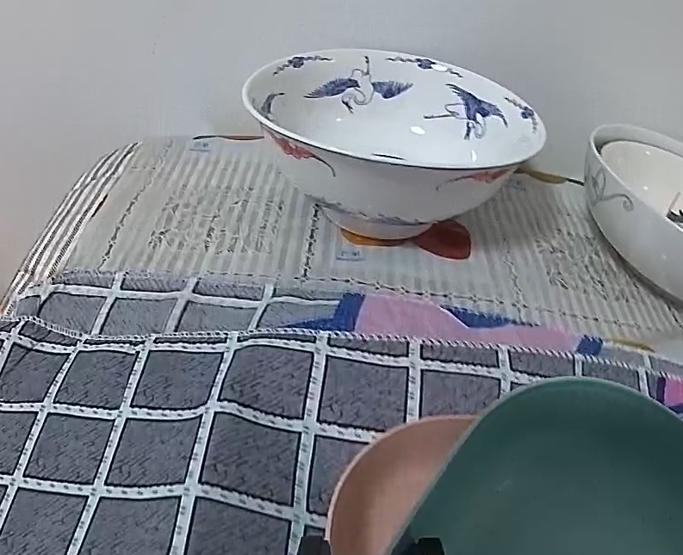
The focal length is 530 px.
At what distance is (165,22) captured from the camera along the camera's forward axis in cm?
37.0

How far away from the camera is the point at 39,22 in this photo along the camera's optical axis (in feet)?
1.170

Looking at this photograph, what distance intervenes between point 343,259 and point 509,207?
14.7 centimetres

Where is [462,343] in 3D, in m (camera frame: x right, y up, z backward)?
(0.057, -0.031, -0.246)

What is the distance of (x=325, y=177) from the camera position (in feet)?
0.892

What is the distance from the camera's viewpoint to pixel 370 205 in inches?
11.02

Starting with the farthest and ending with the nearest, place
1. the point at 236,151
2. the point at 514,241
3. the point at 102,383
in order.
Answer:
the point at 236,151, the point at 514,241, the point at 102,383

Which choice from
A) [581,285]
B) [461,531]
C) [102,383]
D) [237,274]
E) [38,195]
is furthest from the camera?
[38,195]

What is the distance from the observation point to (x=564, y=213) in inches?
15.31

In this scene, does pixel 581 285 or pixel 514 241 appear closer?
pixel 581 285

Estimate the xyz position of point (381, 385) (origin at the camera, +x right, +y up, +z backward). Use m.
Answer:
(0.017, -0.047, -0.228)

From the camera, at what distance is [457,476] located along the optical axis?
119 mm

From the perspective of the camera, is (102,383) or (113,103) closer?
(102,383)

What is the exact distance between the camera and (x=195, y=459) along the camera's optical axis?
0.612 ft

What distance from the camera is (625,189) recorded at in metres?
0.291

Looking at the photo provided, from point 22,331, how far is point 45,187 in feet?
0.872

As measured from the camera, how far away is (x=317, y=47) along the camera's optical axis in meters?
0.386

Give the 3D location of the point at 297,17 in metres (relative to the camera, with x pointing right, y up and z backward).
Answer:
(-0.034, 0.202, -0.371)

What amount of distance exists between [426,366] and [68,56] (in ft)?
1.259

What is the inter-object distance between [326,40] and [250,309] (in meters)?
0.233

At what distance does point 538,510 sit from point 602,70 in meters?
0.380

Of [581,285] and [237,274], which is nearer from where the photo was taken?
[237,274]

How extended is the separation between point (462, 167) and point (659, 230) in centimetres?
13.3
